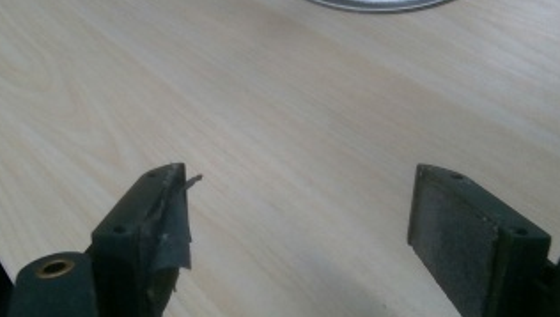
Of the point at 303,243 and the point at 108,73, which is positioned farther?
the point at 108,73

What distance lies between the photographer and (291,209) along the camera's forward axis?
16.1 cm

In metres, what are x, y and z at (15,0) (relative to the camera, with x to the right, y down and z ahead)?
(-0.187, -0.112, 0.263)

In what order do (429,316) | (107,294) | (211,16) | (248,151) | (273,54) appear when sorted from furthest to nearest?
(211,16)
(273,54)
(248,151)
(429,316)
(107,294)

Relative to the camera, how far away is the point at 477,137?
17.3 cm

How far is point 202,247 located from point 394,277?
75 mm

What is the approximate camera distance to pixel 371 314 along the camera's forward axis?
0.137 metres

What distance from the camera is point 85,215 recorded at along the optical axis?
0.166 meters

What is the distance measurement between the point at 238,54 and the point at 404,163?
0.355ft

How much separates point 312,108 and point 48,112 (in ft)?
0.464

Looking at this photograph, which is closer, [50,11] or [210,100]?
[210,100]

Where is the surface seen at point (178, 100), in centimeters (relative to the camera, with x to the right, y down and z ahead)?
(-5.3, -3.1, 19.9)

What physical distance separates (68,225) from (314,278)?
10.9cm

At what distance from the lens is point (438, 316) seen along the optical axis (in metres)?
0.134

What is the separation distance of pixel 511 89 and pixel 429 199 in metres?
0.125

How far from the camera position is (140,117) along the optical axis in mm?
195

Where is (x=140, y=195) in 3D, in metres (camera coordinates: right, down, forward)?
(-0.030, 0.008, 0.080)

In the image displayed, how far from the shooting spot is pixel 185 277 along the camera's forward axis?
0.148 meters

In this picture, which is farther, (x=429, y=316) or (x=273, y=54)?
(x=273, y=54)

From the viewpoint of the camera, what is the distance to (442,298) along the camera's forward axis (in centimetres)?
13.7

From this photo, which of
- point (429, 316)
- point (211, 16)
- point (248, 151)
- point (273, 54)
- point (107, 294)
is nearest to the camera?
point (107, 294)

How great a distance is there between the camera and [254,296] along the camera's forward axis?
0.142 meters

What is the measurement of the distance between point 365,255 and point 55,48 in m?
0.216
